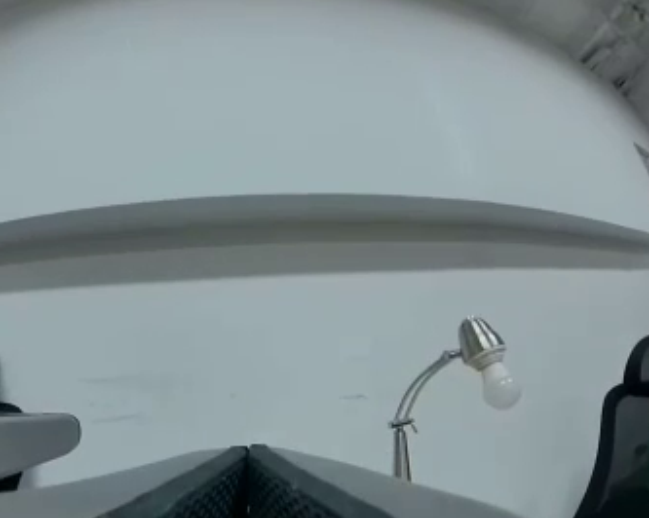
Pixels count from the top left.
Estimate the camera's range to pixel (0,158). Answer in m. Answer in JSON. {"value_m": 0.557}
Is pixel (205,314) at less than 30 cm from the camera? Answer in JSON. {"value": false}
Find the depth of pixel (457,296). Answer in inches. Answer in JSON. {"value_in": 37.6}
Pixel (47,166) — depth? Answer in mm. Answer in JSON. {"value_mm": 590}
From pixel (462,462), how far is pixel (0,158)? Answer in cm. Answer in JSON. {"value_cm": 171.8}
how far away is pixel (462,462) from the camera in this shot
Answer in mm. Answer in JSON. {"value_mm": 769}
